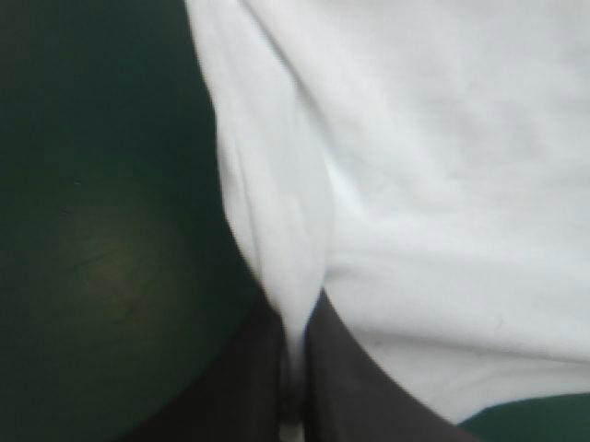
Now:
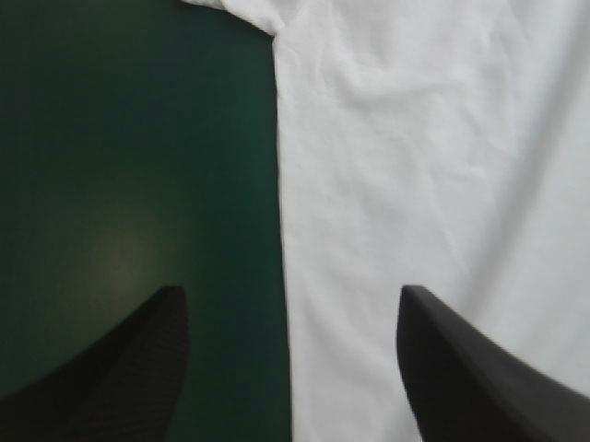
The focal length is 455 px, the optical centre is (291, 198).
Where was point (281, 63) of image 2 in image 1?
out of view
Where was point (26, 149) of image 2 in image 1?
out of view
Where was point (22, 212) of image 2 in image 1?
out of view
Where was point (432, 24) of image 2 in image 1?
out of view
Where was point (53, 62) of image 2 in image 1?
out of view
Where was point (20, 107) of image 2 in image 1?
out of view
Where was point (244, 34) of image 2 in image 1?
out of view
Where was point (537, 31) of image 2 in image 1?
out of view
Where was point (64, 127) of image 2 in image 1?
out of view
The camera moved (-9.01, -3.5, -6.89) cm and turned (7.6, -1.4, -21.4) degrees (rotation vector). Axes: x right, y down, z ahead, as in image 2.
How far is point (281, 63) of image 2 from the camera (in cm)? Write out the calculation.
Same point in image 1: out of view, so can't triangulate
Depth by eye ≈ 25.0 cm
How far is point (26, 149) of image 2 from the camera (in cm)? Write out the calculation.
Same point in image 1: out of view, so can't triangulate
Depth by eye ≈ 25.8 cm
